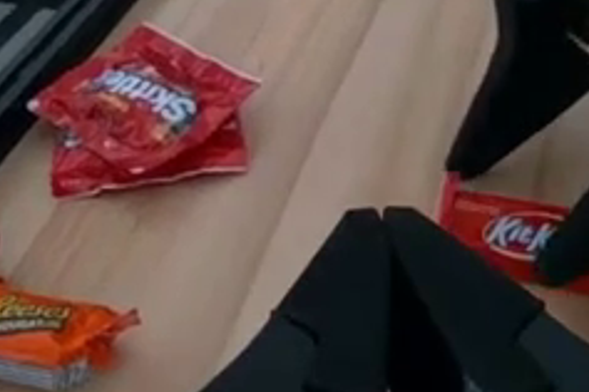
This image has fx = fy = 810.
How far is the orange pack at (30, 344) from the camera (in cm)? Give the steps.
Physical size ≈ 2.8 cm
Edge pixels: (24, 384), (38, 296)
Size in pixels = sqrt((38 - 24)^2 + (384 - 296)^2) = 89 px
Depth = focal length * physical size / size in pixels = 810 * 2.8 / 89 = 25.5 cm
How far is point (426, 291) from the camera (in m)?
0.08
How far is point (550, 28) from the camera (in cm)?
30.7
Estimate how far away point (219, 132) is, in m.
0.35
